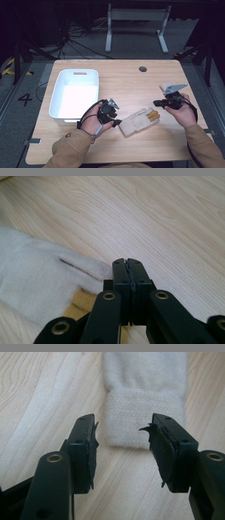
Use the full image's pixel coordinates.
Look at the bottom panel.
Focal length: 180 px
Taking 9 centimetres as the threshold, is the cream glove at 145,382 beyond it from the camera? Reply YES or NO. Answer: YES
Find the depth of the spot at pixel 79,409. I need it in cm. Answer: about 17.3 centimetres
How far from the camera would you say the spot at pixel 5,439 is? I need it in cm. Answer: about 15.5 centimetres
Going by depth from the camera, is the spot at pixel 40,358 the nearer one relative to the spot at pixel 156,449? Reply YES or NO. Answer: NO
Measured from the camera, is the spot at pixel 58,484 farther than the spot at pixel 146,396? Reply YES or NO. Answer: NO
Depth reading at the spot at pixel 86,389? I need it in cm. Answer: about 17.9 centimetres
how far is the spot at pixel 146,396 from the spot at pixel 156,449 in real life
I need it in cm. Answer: about 7.5 centimetres
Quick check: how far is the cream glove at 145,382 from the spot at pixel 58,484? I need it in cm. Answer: about 13.0 centimetres
